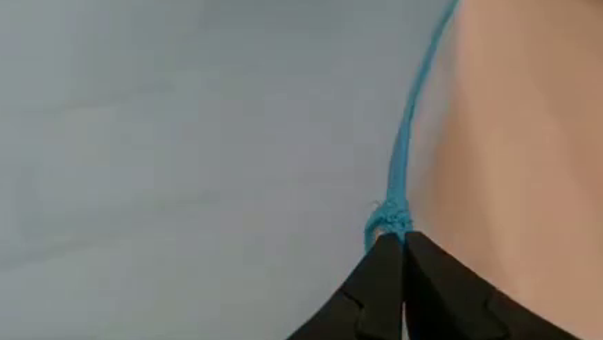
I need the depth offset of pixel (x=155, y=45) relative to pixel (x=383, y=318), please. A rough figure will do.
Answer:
Roughly 24 centimeters
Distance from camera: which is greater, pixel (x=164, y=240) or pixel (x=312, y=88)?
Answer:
Pixel (x=312, y=88)
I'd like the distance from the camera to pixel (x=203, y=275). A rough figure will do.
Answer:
Roughly 21 centimeters
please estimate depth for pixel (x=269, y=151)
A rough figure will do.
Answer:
Roughly 24 centimeters
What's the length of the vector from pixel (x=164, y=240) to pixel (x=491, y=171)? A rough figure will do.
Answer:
Roughly 16 centimeters
